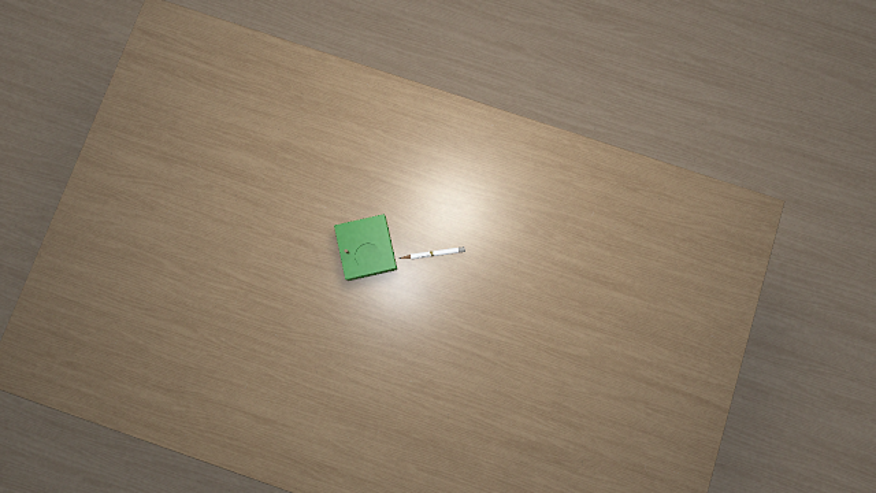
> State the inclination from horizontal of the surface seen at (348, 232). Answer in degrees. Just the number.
0
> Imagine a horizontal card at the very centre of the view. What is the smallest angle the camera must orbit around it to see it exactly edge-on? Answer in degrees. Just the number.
83
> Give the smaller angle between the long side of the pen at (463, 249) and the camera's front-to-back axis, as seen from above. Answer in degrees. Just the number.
80
